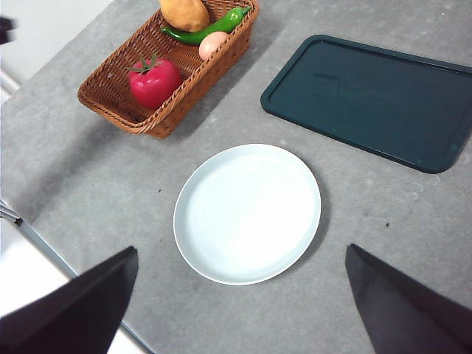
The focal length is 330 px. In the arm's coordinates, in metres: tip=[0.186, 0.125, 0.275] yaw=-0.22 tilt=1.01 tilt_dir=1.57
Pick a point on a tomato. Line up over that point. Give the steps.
Tomato: at (155, 77)
Going straight down, the gripper lands at: (323, 350)
Gap right in the image ≈ -0.190 m
Gap up in the image ≈ 0.356 m
Image right, in the arm's axes = (cos(yaw), sin(yaw)) = (cos(-0.22), sin(-0.22)) = (0.976, -0.218)
Image up, in the arm's axes = (-sin(yaw), cos(yaw)) = (0.218, 0.976)
Move = gap right × image right + gap up × image up = -0.190 × (0.976, -0.218) + 0.356 × (0.218, 0.976) = (-0.108, 0.389) m
Goal = tip + move = (0.186, 0.125) + (-0.108, 0.389) = (0.078, 0.514) m
Length of the move = √((-0.108)² + 0.389²) = 0.404 m
Lined up before moving (within 0.02 m)? 0.404 ≥ 0.02, so no
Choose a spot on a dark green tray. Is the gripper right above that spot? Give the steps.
Dark green tray: at (399, 106)
Going straight down, the gripper lands at: (323, 350)
Gap right in the image ≈ 0.133 m
Gap up in the image ≈ 0.276 m
Image right, in the arm's axes = (cos(yaw), sin(yaw)) = (cos(-0.22), sin(-0.22)) = (0.976, -0.218)
Image up, in the arm's axes = (-sin(yaw), cos(yaw)) = (0.218, 0.976)
Move = gap right × image right + gap up × image up = 0.133 × (0.976, -0.218) + 0.276 × (0.218, 0.976) = (0.190, 0.240) m
Goal = tip + move = (0.186, 0.125) + (0.190, 0.240) = (0.376, 0.365) m
Length of the move = √(0.190² + 0.240²) = 0.306 m
Lined up (within 0.02 m)? 0.306 ≥ 0.02, so no
